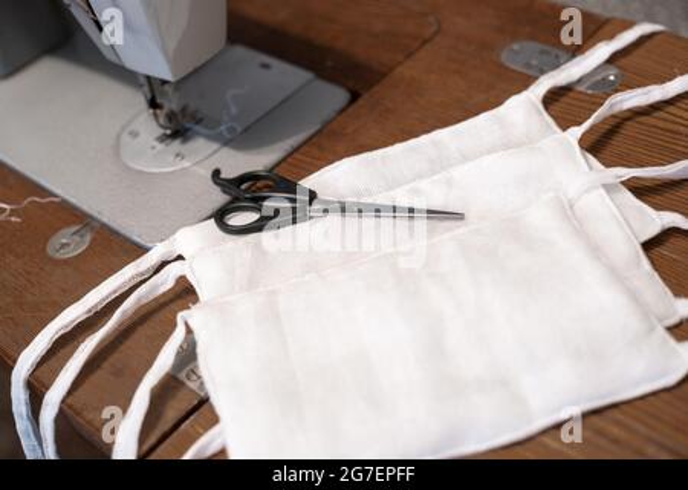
- Do you know how wide the white fabric tie strap @ <64, 328> is in cm?
= 0.9
- Depth of the metal scissor blade @ <378, 210> from the viewer in cm?
= 51.4
- How far does the metal scissor blade @ <378, 210> extend at its longest in cm?
= 7.5
